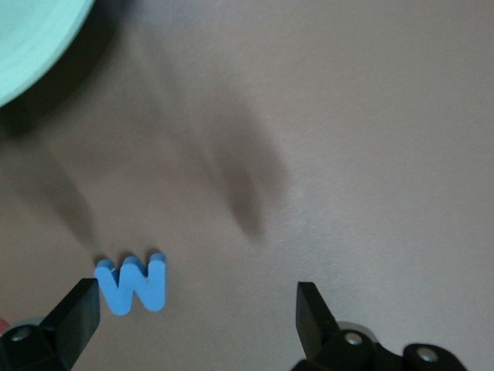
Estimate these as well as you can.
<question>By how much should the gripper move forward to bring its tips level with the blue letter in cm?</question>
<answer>I'd say 2.1 centimetres.</answer>
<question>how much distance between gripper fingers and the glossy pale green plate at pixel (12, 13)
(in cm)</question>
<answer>Around 15.7 centimetres, I'd say.</answer>
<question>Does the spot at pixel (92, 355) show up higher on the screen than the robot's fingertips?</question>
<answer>No.</answer>
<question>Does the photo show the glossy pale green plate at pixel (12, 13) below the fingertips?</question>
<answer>No.</answer>
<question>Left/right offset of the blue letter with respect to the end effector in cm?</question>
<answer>From here, 4.6 centimetres to the left.</answer>
